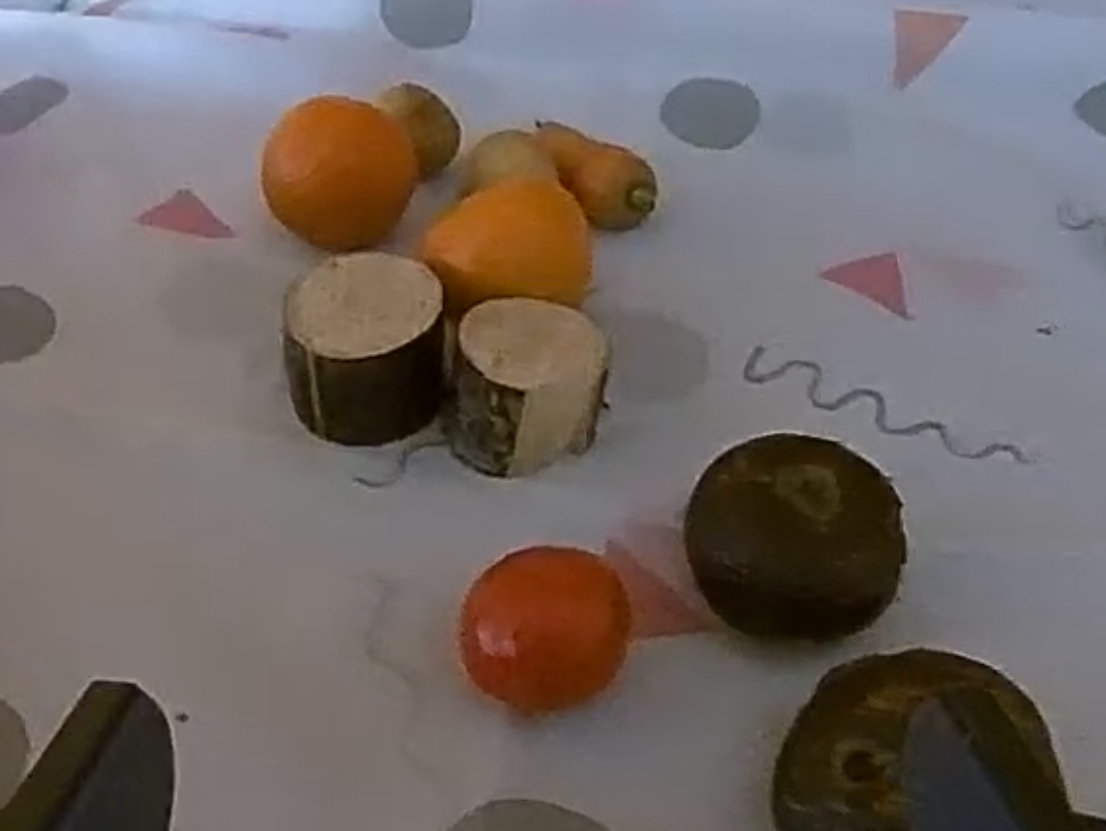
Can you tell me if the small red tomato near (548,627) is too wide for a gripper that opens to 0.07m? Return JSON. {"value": false}
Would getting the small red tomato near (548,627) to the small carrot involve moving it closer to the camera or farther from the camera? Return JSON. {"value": "farther"}
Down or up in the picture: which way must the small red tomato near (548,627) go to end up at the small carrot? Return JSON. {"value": "up"}
